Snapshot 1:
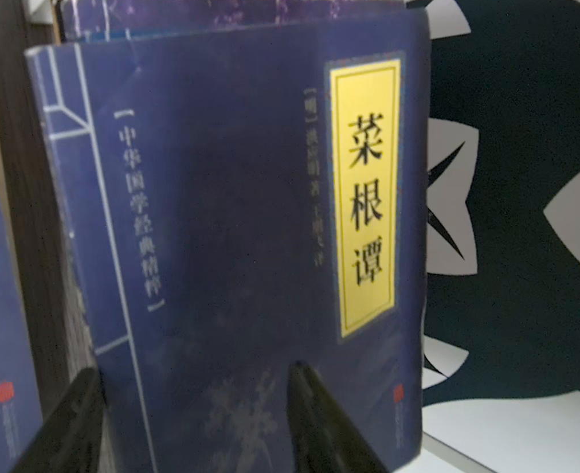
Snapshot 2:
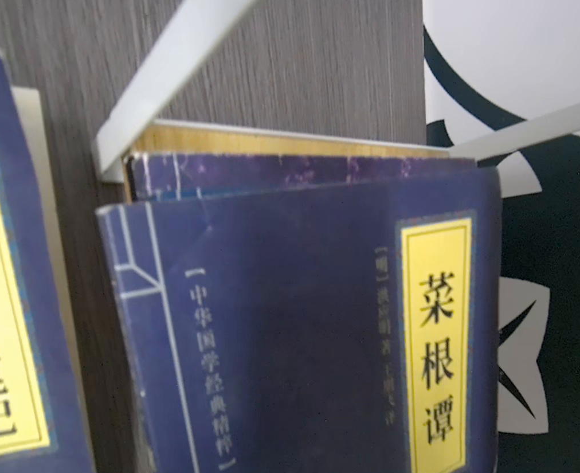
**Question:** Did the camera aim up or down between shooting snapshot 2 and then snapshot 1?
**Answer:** Down

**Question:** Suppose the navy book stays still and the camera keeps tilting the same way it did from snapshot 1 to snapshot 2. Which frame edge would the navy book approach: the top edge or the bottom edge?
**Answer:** The bottom edge

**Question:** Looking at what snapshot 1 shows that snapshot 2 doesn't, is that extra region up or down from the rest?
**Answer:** Down

